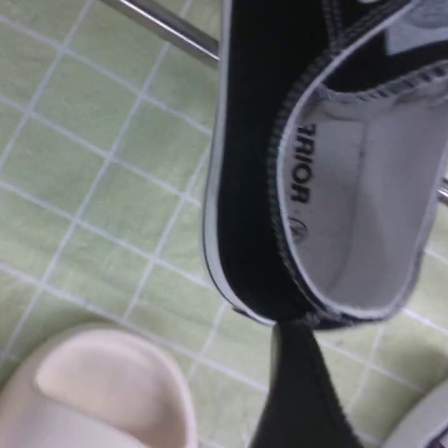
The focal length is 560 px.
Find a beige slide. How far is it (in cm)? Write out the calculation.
Pixel: (97, 392)
Edge pixels: (5, 386), (186, 386)
Size in pixels = 186 − 5 = 181 px
Real size ≈ 9.1 cm
Distance from the camera = focal length × real size ÷ size in pixels = 560 × 9.1 ÷ 181 = 28.2 cm
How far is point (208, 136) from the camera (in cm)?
32.6
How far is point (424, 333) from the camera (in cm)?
35.2
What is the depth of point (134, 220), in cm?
31.5
